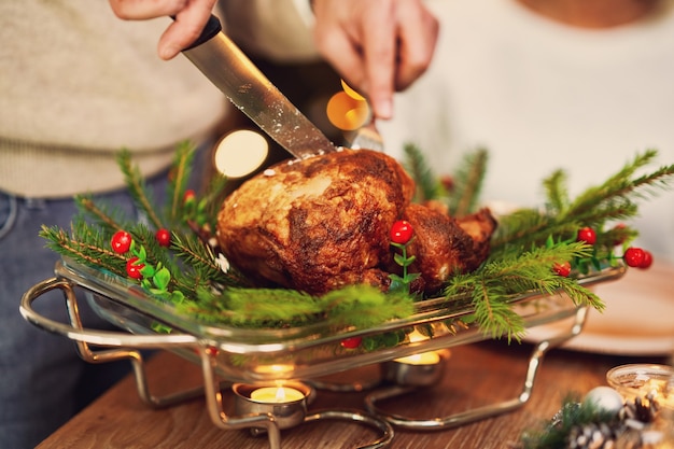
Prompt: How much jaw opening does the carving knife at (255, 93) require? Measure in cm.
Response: 2.9 cm

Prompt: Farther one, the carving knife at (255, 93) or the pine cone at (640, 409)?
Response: the carving knife

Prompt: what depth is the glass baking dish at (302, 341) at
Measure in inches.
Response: 24.1 in

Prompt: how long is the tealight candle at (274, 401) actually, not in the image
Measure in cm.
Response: 4.8 cm

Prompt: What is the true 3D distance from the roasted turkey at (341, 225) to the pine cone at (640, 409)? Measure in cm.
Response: 21.3 cm

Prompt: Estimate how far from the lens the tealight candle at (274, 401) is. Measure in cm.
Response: 70.8 cm

